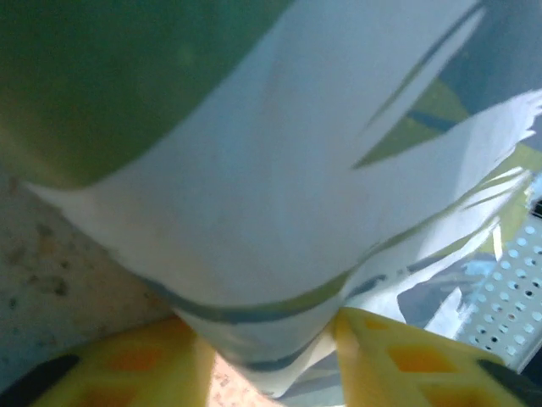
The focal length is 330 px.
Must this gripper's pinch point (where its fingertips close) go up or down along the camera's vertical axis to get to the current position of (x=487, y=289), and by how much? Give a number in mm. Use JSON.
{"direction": "down", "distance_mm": 61}

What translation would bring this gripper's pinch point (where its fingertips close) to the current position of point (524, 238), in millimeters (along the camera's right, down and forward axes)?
(269, 4, 254)

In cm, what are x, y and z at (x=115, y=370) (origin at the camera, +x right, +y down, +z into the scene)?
(-2.9, 3.1, 6.1)

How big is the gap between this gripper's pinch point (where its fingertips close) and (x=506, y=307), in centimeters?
36.5

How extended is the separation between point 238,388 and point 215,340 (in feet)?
0.23

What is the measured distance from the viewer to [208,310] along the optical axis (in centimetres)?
6.3

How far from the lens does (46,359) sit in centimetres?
6.3

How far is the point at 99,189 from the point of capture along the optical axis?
0.05 metres

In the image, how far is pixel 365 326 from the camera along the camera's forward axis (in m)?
0.08

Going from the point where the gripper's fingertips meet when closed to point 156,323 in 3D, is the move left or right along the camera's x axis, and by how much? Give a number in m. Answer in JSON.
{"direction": "left", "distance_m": 0.029}

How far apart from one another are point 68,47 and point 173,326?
0.197 feet

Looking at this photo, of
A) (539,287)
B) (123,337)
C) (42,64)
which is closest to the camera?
(42,64)

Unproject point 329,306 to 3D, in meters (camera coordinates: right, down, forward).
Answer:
(0.014, 0.025, 0.081)

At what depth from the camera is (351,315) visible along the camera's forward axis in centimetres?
8.3

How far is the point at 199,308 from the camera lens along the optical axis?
62mm

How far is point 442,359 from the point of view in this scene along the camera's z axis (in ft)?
0.21

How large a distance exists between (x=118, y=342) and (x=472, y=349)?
0.07 metres

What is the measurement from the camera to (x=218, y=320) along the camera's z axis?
65 millimetres

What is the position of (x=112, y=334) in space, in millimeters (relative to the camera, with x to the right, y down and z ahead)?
(-35, 29, 72)

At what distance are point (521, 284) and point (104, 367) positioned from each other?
411mm

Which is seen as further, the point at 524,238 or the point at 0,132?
the point at 524,238

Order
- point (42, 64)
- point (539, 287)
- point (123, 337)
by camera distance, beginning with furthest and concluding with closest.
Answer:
point (539, 287) > point (123, 337) > point (42, 64)

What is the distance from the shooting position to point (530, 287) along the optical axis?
1.106 feet

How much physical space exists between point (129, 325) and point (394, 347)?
0.189 feet

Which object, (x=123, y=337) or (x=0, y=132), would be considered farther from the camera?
(x=123, y=337)

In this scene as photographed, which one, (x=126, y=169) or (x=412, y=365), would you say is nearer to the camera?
(x=126, y=169)
